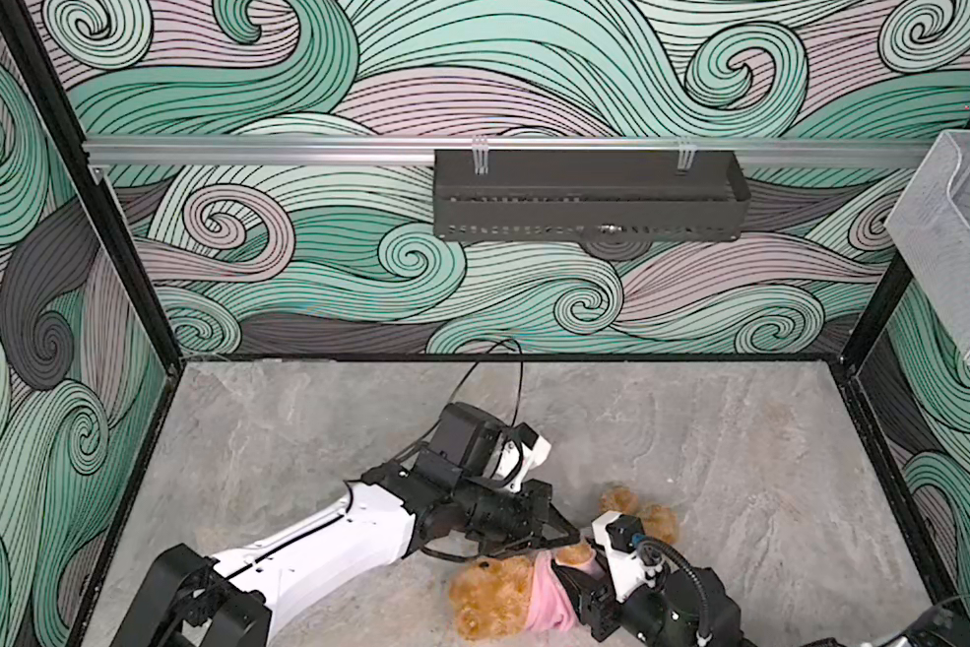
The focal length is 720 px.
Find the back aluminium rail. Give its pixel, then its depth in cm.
(99, 153), 96.3 cm
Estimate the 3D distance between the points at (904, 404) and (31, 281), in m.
1.265
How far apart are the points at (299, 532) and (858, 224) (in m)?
0.962
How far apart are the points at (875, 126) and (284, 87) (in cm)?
78.5
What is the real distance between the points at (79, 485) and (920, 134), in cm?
125.0
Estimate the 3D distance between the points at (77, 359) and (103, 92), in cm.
35.7
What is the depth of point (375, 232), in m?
1.095
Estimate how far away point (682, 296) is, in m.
1.186
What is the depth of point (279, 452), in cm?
111.1
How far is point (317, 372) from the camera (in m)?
1.218
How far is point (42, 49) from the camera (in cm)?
87.3
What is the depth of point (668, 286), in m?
1.175
